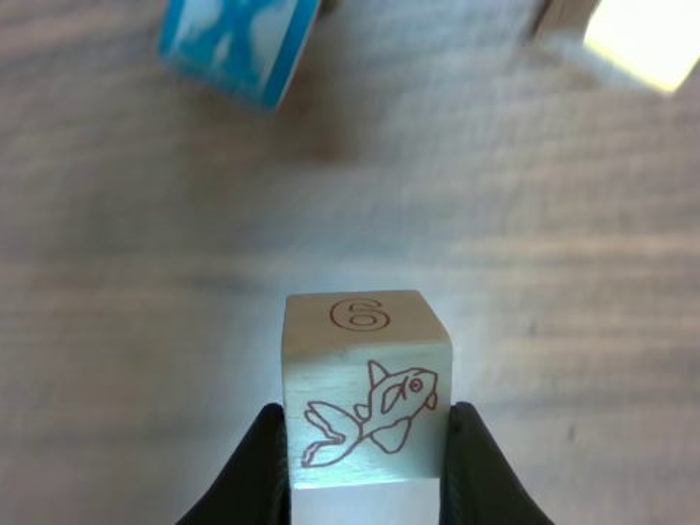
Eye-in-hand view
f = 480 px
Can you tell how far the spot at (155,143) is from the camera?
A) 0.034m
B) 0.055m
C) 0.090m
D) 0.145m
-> D
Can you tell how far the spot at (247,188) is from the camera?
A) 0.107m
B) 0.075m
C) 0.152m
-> C
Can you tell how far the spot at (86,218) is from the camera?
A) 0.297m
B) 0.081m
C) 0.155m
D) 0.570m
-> C
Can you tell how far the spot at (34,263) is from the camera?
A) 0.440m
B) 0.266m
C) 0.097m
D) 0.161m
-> D
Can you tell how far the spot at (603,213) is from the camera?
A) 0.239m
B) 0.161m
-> B
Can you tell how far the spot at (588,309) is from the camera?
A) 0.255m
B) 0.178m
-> B
